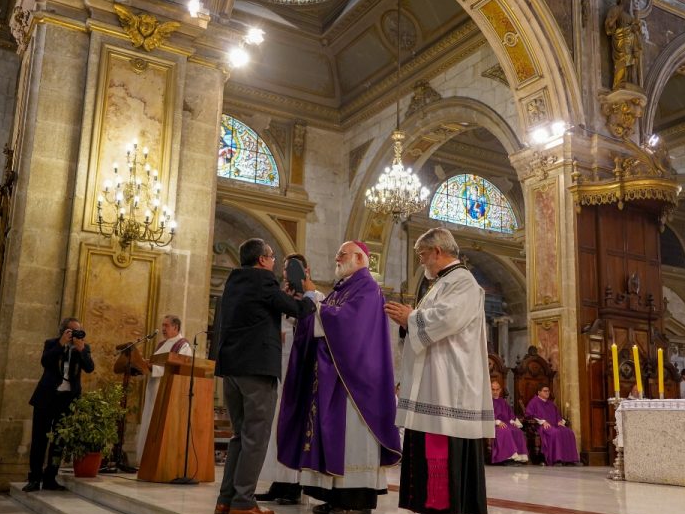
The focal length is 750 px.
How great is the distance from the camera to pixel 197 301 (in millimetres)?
8171

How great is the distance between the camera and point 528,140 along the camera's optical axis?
41.3 feet

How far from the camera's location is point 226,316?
4165 millimetres

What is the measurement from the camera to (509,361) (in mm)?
20128

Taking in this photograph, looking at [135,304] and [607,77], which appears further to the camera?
[607,77]

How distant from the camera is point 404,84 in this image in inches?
665

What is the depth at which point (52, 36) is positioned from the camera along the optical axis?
7.95m

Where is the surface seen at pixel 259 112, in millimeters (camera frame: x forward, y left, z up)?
(17682, 1940, 3378)

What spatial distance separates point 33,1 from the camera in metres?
7.96

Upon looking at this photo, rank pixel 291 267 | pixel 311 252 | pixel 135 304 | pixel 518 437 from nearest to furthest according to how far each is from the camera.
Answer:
pixel 291 267, pixel 135 304, pixel 518 437, pixel 311 252

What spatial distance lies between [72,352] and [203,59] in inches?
157

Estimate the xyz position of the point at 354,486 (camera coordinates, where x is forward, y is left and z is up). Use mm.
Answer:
(4046, -65, -1238)

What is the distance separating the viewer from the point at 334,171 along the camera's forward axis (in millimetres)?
18549

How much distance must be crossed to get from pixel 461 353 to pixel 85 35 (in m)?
6.23

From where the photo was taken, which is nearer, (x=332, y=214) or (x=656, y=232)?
(x=656, y=232)

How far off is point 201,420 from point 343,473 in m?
2.62

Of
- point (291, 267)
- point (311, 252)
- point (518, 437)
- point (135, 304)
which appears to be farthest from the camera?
point (311, 252)

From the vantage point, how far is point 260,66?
17476 mm

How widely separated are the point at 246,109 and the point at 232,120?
41 cm

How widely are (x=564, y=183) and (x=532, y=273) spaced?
1534 mm

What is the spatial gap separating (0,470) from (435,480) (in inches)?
196

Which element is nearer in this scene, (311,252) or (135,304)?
(135,304)

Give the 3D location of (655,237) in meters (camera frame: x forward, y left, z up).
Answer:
(12.77, -5.34, 0.33)
